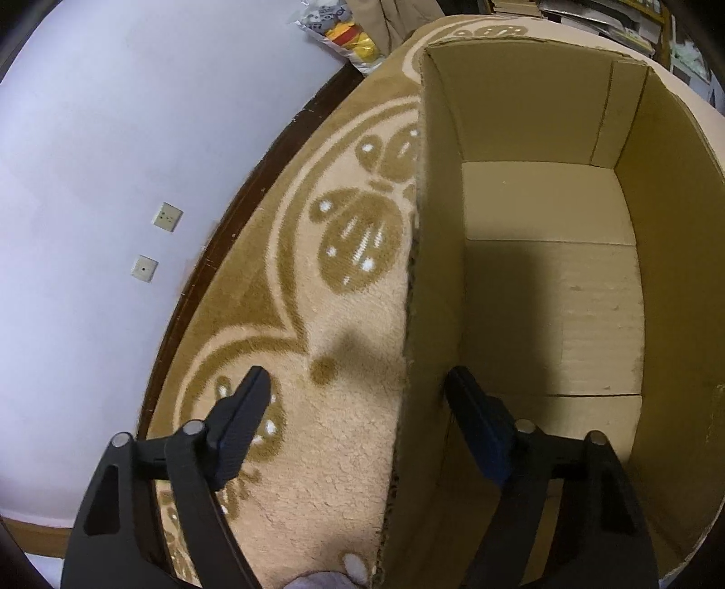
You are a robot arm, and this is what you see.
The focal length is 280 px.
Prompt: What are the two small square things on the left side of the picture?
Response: They are two wall sockets or outlet plates on the white wall.

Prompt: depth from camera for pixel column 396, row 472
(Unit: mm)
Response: Around 73 millimetres

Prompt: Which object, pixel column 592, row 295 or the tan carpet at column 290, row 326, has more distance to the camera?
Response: The tan carpet at column 290, row 326

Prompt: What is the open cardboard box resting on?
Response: The cardboard box is resting on a tan and brown patterned carpet.

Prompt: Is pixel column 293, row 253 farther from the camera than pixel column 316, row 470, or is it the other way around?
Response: Pixel column 293, row 253

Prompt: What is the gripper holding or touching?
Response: The gripper has one finger on each side of the cardboard box's wall, but it isn't clear that it is gripping it.

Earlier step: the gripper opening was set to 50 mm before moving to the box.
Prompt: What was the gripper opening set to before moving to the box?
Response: The gripper opening was set to 50 mm.

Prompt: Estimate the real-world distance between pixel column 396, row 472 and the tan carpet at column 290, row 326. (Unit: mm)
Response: Around 176 millimetres

